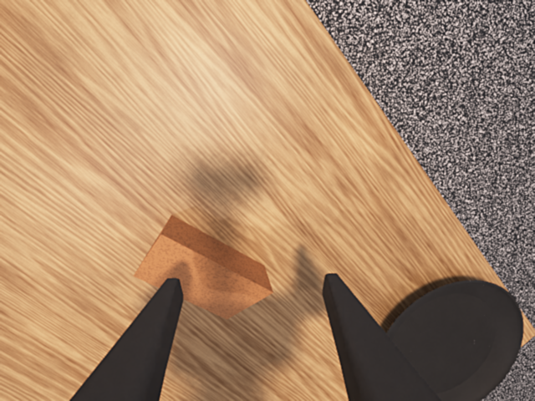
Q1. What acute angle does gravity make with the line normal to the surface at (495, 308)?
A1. Approximately 22°.

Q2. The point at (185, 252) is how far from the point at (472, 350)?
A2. Approximately 26 cm.

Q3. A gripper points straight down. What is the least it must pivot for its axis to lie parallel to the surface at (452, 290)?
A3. Approximately 65°.

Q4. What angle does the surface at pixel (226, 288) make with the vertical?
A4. Approximately 55°.

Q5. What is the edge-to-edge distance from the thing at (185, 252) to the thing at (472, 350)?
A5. Approximately 11 cm.

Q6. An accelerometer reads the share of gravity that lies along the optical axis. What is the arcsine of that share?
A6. Approximately 73°.

